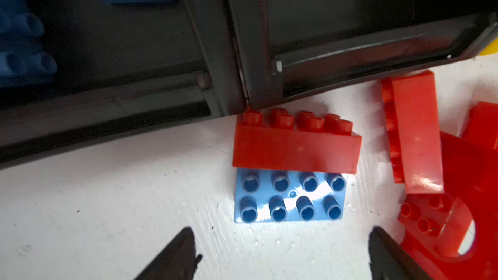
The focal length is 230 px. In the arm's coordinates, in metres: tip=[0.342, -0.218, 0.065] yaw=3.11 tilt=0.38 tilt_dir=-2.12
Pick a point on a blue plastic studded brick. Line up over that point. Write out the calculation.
Blue plastic studded brick: pixel (276, 195)
Going straight down, the gripper lands at: (269, 202)
Offset right in the image ≈ 0.004 m
Offset up in the image ≈ 0.002 m
Image right, in the arm's axes = (cos(yaw), sin(yaw)) = (cos(3.11), sin(3.11)) = (-1.000, 0.032)
Image up, in the arm's axes = (-sin(yaw), cos(yaw)) = (-0.032, -1.000)
Move = offset right × image right + offset up × image up = 0.004 × (-1.000, 0.032) + 0.002 × (-0.032, -1.000) = (-0.004, -0.002) m
New position = tip + move = (0.342, -0.218) + (-0.004, -0.002) = (0.338, -0.220) m
Length of the move = √((-0.004)² + (-0.002)²) = 0.004 m
Lined up before the move (within 0.02 m)? 0.004 < 0.02, so yes
